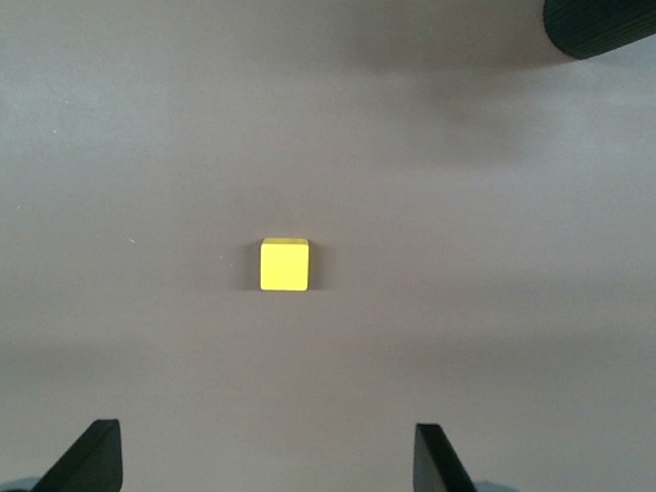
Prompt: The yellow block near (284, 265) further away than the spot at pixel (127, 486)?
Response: No.

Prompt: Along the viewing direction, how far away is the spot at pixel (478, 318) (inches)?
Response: 23.3 in.

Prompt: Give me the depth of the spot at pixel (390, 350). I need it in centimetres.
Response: 59.3 cm.

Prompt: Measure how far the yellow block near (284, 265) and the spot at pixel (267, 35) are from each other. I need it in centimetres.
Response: 24.5 cm.

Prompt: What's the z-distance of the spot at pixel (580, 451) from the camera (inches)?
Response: 24.7 in.

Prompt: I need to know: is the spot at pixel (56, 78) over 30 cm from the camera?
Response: Yes.

